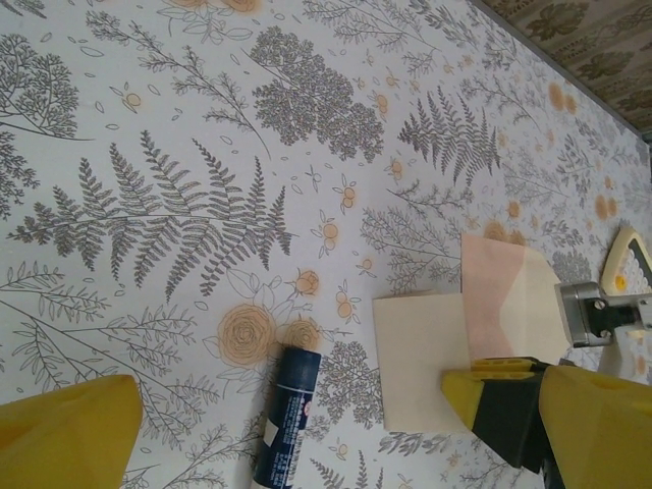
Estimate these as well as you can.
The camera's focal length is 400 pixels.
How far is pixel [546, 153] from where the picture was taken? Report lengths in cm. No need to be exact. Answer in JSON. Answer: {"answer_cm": 51}
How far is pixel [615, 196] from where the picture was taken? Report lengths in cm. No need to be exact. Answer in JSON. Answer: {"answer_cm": 62}
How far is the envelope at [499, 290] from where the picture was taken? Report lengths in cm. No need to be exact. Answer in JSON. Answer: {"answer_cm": 42}
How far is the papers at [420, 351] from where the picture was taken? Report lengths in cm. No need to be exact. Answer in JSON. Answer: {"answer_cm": 32}
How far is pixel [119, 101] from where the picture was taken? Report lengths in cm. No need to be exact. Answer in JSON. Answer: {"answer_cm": 23}
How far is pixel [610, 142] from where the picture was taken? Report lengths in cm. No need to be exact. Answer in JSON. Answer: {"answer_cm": 63}
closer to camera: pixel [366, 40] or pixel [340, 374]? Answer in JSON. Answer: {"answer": "pixel [340, 374]"}
